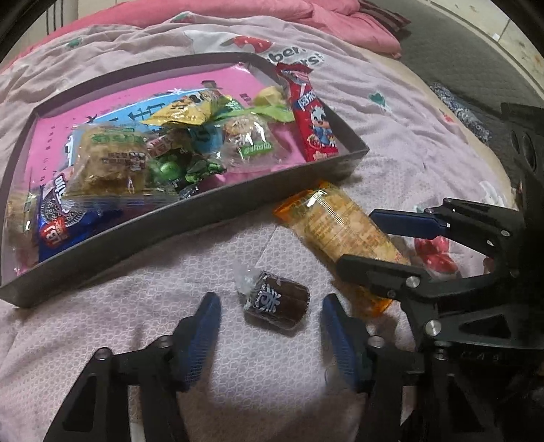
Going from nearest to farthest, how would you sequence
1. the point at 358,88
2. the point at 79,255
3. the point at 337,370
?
the point at 79,255, the point at 337,370, the point at 358,88

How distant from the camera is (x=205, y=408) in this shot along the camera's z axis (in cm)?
8.1

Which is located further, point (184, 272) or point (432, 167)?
point (432, 167)

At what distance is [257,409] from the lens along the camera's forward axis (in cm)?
8.7

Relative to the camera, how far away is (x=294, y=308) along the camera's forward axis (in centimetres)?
10.6

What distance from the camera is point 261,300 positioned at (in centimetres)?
10.4

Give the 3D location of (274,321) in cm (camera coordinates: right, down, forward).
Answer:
(0.1, 5.1, 10.7)

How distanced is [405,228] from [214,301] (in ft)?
0.448

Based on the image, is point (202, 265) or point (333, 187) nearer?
point (202, 265)

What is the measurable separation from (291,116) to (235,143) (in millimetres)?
59

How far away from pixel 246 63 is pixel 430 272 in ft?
1.107

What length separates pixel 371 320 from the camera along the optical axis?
12.6cm

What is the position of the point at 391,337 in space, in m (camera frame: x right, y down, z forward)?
(0.082, 0.077, 0.121)

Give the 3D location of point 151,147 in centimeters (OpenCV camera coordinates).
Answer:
(-8.0, -5.0, 12.9)

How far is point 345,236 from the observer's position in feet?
0.446

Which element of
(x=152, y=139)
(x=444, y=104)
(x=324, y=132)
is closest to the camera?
(x=152, y=139)

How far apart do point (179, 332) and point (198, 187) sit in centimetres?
8.7

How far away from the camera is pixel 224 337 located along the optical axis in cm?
10.7

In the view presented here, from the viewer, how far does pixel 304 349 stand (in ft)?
0.371

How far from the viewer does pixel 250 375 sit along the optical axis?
98 mm

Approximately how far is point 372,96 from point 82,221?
0.397 meters

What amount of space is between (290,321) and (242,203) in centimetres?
7.5
